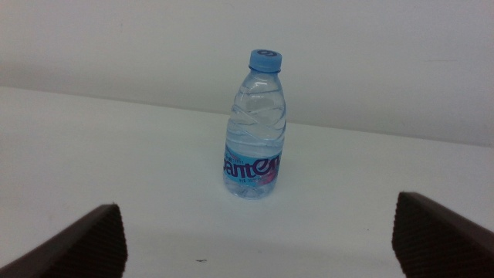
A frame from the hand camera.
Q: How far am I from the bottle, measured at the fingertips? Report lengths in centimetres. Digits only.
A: 23.1
